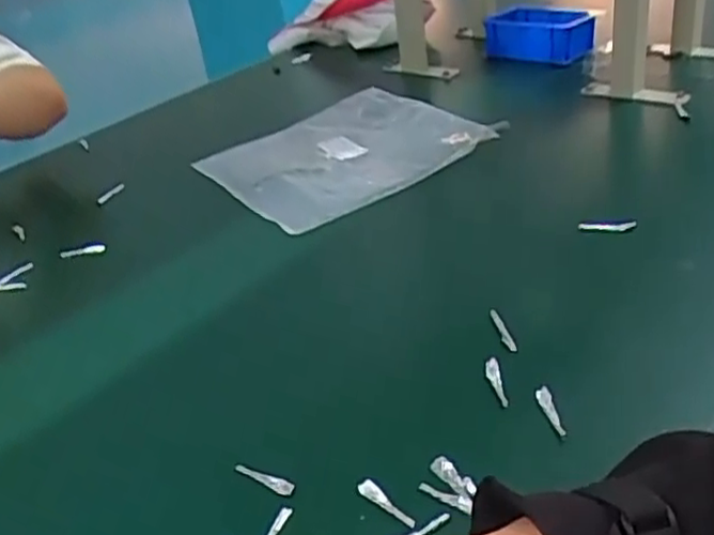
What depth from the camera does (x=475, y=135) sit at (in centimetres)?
82.1

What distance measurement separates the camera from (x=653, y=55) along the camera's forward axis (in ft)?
3.103

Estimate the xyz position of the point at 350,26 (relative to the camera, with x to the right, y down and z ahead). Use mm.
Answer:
(-12, -418, 1266)

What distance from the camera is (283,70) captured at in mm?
1255

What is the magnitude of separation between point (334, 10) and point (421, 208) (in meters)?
0.618

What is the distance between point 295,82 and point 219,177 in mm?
447

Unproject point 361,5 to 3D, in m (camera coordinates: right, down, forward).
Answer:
(0.008, -0.429, 1.197)

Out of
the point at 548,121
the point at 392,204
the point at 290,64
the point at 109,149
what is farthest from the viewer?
the point at 290,64

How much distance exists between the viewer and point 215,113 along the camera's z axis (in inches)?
52.21

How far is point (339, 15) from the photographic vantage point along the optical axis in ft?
4.147

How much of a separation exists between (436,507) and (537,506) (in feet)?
0.411

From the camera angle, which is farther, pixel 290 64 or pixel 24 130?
pixel 290 64

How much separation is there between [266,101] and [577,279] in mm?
613

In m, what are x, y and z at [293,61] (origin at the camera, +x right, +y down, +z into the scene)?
(-0.109, -0.352, 1.249)

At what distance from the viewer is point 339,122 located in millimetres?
937

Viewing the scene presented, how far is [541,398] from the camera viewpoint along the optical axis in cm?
48.1

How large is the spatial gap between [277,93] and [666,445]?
104.4 centimetres

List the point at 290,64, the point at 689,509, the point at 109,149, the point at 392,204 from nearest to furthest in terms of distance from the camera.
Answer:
the point at 689,509 → the point at 392,204 → the point at 109,149 → the point at 290,64

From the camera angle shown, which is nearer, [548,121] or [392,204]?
[392,204]

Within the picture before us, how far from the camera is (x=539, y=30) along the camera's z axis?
100.1 cm

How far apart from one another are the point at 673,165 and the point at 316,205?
58.0cm

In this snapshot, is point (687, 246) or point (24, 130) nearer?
point (24, 130)

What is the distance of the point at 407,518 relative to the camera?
1.374 feet
